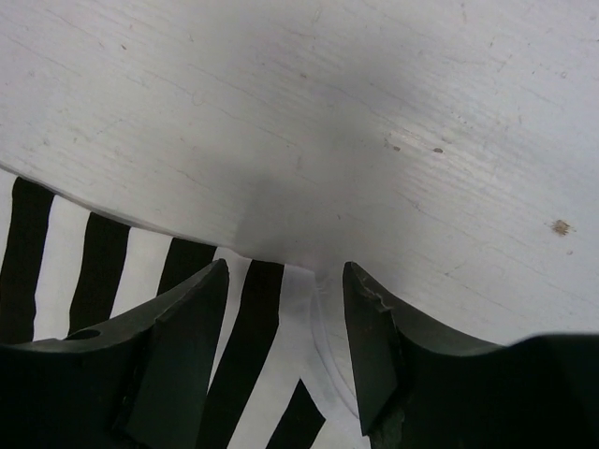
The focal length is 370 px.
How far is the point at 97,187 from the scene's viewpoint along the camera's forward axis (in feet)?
0.523

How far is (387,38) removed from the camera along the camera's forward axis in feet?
0.412

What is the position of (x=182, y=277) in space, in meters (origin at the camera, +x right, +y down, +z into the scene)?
(-0.054, 0.022, 0.167)

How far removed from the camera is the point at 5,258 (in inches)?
6.99

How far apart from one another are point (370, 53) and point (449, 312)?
10.7cm

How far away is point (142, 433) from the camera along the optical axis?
0.074m

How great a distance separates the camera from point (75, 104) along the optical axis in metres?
0.149

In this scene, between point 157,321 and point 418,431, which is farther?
point 157,321

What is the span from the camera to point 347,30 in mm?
127

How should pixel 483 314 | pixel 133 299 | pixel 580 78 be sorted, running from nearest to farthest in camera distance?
pixel 580 78 → pixel 483 314 → pixel 133 299

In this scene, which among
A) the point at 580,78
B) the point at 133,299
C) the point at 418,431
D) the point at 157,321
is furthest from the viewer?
the point at 133,299

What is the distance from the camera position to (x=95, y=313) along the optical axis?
18.0 cm

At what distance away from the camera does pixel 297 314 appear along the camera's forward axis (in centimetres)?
16.4

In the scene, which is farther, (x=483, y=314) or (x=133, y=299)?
(x=133, y=299)

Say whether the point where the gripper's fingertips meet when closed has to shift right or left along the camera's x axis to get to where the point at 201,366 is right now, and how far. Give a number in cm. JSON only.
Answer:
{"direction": "left", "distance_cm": 2.3}

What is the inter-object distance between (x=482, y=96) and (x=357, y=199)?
5.6cm

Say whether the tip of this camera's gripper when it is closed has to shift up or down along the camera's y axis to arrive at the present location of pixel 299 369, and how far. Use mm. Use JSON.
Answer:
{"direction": "down", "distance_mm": 49}

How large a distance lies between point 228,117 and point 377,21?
0.063m

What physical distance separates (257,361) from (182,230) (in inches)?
2.82

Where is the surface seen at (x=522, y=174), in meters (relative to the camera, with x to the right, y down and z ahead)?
(0.082, -0.020, 0.133)

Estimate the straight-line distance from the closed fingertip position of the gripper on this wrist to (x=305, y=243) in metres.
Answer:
0.014

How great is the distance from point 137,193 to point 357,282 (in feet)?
0.336

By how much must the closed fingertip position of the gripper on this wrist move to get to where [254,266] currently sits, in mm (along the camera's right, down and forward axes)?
(-14, -1, 11)

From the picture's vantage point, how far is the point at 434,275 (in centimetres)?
15.0

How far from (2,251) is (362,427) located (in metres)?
0.184

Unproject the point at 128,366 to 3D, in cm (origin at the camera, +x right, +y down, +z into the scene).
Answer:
(-3.0, 2.4, 6.4)
